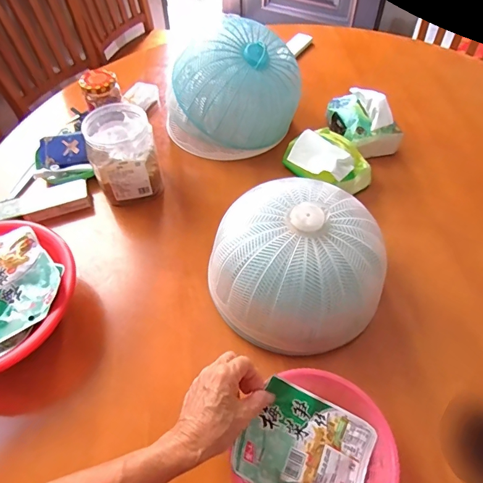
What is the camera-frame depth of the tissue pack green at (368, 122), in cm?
76.6
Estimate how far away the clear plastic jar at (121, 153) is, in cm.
68.5
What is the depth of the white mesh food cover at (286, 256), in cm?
54.5
